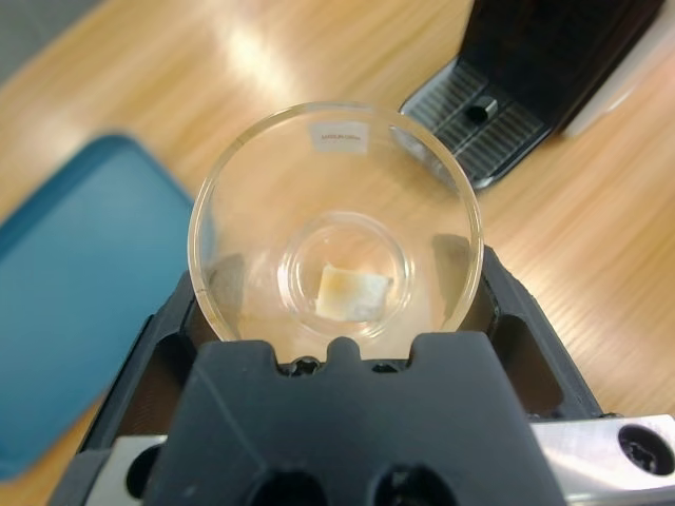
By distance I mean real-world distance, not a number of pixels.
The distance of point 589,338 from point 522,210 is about 90 mm.
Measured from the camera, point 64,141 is 266 mm away.
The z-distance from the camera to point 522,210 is 212 mm.
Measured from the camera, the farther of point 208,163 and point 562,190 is point 208,163.
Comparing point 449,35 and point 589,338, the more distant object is point 449,35.
